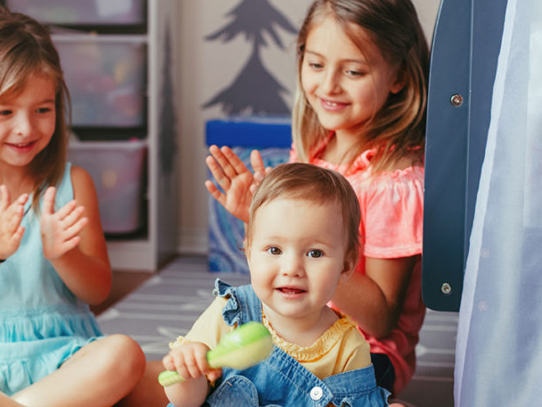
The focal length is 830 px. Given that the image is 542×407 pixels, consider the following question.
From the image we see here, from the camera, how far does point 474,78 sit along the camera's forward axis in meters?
1.03

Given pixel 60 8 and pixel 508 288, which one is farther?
pixel 60 8

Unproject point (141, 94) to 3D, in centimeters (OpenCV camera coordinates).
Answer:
(-40, -34, 256)

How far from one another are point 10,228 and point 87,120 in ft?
4.70

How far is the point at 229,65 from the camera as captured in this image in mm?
2781

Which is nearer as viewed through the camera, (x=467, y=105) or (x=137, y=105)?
(x=467, y=105)

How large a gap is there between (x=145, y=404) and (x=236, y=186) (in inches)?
17.0

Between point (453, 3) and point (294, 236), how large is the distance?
36 cm

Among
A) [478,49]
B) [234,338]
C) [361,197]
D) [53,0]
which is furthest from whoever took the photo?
[53,0]

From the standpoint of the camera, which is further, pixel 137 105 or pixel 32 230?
pixel 137 105

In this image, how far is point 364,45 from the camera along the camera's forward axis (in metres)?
1.26

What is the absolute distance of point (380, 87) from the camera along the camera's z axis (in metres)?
1.29

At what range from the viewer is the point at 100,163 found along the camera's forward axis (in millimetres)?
2535

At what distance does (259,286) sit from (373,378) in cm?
20

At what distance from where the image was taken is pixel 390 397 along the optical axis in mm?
1444

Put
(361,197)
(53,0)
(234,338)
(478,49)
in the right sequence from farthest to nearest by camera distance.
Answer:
1. (53,0)
2. (361,197)
3. (478,49)
4. (234,338)

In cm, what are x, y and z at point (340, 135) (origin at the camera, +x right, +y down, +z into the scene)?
(12, -11, 138)

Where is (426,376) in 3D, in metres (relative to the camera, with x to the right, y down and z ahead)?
(0.31, 0.34, 1.65)

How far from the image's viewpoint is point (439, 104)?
106 cm

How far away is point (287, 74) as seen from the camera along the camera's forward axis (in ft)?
9.02

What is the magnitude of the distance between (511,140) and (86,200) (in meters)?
0.75

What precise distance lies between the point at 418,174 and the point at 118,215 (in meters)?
1.47

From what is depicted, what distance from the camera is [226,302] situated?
1.03m
